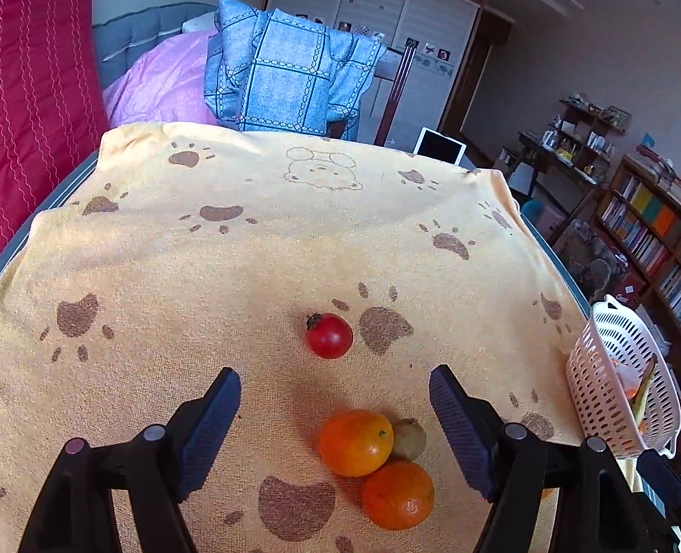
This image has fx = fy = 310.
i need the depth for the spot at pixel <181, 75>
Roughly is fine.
33 inches
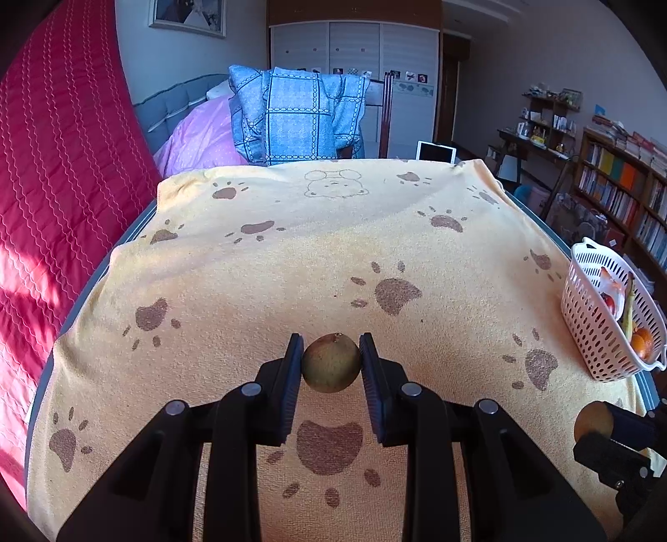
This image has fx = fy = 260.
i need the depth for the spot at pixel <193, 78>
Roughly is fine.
50 inches
